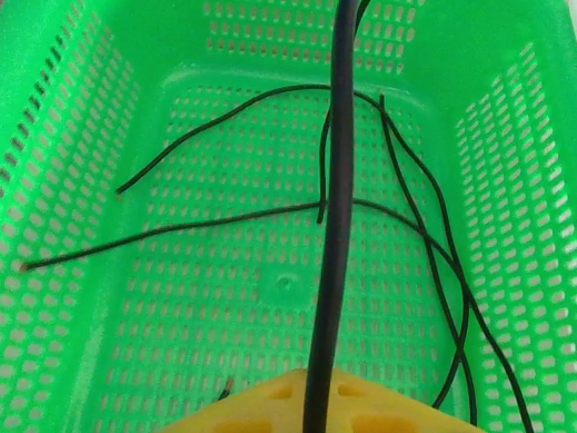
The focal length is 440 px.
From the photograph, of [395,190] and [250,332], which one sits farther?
[395,190]

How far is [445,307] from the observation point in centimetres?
23.6

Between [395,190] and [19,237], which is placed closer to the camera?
[19,237]

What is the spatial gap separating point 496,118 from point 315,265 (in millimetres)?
133

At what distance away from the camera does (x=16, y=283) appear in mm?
179

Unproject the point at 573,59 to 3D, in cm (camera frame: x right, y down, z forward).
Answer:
(13.4, -7.4, 20.0)

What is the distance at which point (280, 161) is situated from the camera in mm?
275

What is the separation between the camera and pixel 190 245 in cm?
24.8

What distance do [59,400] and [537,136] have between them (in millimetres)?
258

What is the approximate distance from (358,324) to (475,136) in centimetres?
13.4

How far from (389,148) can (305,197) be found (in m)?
0.065

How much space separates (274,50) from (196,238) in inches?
5.46

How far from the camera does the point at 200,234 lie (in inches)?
9.88

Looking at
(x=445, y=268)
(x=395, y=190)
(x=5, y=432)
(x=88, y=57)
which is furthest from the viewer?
(x=395, y=190)

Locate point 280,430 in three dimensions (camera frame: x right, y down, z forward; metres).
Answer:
(-0.001, 0.033, 0.067)

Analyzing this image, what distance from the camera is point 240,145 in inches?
10.98

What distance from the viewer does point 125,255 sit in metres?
0.241

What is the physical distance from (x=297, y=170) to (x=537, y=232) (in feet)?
0.454

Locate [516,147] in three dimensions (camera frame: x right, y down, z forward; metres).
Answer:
(0.119, -0.036, 0.223)

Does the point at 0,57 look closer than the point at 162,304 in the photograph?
Yes

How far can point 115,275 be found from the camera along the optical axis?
23.5 cm

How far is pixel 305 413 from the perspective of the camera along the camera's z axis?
61mm

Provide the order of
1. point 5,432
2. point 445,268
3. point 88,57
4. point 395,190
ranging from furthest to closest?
point 395,190
point 445,268
point 88,57
point 5,432
